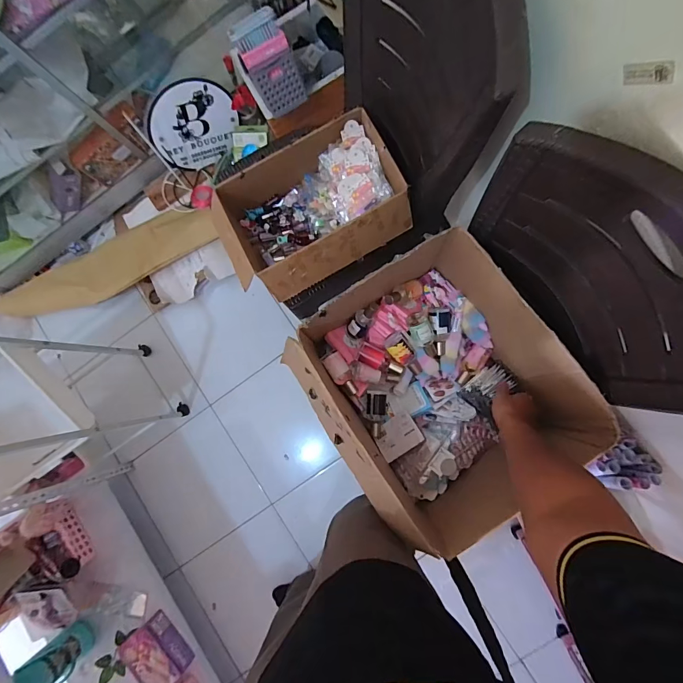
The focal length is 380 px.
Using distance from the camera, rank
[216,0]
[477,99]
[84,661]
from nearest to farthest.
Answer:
[477,99], [84,661], [216,0]

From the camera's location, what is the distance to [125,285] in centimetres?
137.9

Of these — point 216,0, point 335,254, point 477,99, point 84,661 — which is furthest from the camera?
point 216,0

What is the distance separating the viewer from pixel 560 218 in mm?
501

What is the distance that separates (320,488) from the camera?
1.95 metres

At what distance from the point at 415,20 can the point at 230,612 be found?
1625 mm

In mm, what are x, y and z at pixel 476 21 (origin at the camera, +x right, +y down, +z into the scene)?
(161, -383, 453)

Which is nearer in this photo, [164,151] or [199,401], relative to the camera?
[164,151]

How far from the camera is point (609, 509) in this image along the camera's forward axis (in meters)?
0.36

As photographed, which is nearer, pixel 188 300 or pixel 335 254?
pixel 335 254

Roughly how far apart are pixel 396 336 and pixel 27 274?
4.766 ft

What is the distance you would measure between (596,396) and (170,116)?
1.30 metres

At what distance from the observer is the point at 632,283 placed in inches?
18.74

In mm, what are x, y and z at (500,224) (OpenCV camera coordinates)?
(250, -184, 596)

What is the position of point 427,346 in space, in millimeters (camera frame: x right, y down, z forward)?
(168, 11, 740)

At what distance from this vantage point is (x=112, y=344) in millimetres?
1365

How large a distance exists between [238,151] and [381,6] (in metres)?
0.76

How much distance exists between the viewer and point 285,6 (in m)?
1.15

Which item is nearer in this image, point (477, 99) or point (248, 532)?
point (477, 99)

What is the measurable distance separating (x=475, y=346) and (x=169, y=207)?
1145mm

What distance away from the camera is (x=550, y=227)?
20.63 inches

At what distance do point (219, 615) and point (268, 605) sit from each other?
16.5 centimetres

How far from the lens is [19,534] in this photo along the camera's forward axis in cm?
103.1
